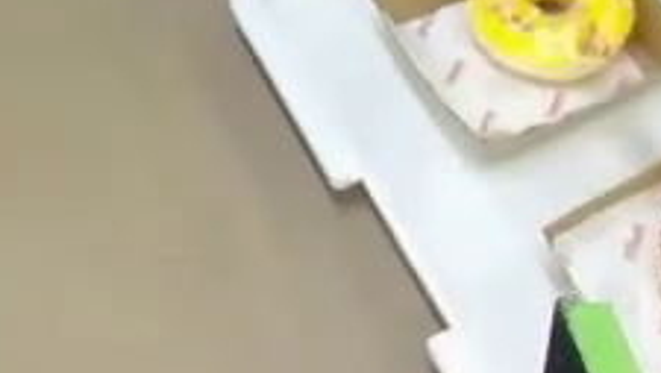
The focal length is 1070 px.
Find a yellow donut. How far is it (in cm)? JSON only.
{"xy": [547, 7], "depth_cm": 60.2}
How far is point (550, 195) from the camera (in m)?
0.54
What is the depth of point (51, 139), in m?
0.63
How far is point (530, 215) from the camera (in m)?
0.53
